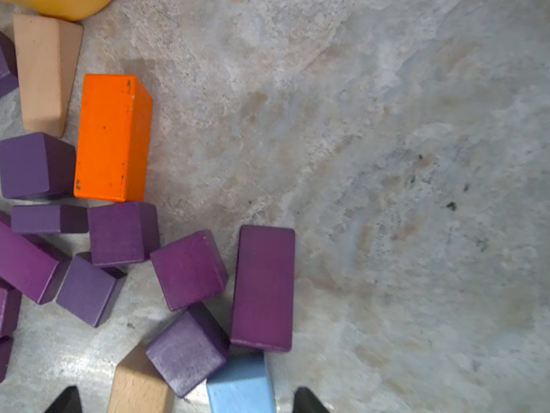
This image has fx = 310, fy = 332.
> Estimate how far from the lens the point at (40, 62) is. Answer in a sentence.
It's 15.8 cm away.
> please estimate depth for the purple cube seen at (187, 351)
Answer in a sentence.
That's 15.0 cm.
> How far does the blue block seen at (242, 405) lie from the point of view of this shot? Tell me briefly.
Depth: 15.1 cm.
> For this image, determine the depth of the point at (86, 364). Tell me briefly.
About 17.0 cm from the camera.
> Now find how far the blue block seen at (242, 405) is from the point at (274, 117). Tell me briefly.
About 14.6 cm apart.
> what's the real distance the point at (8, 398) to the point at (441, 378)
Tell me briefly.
Just about 26.6 cm.
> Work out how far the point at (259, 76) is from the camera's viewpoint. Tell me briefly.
Roughly 18.6 cm from the viewpoint.
